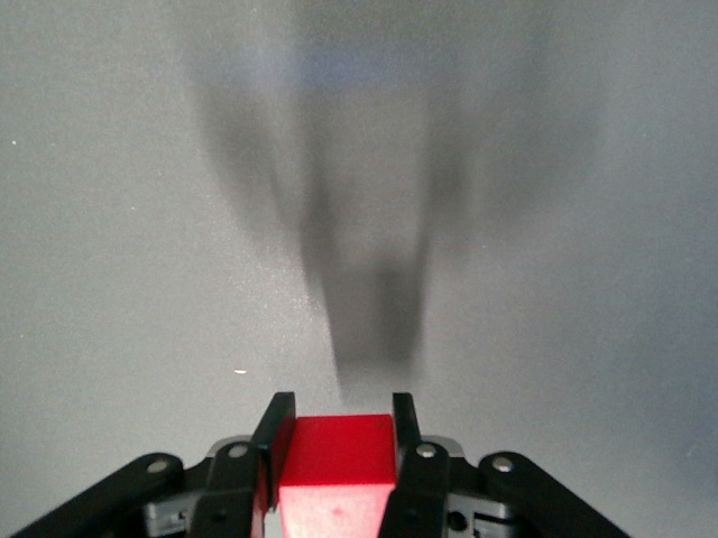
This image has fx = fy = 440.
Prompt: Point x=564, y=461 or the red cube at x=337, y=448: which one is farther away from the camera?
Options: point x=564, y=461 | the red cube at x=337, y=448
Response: point x=564, y=461

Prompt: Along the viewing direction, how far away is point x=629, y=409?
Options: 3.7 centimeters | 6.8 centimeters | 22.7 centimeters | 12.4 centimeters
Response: 22.7 centimeters

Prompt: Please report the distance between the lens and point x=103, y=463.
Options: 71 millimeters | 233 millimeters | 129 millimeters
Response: 233 millimeters

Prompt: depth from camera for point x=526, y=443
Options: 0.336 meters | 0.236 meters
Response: 0.236 meters

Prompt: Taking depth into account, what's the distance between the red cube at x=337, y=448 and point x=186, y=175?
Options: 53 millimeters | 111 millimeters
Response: 111 millimeters

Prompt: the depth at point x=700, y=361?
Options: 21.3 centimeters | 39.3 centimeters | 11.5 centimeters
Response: 21.3 centimeters

